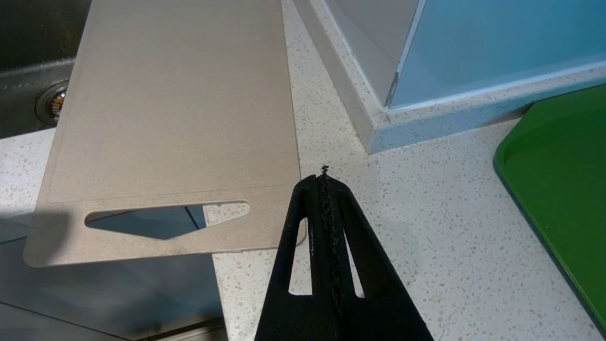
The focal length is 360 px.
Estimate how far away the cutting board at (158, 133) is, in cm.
39.3
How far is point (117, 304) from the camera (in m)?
0.678
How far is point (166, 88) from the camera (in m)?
0.412
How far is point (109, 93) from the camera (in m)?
0.413
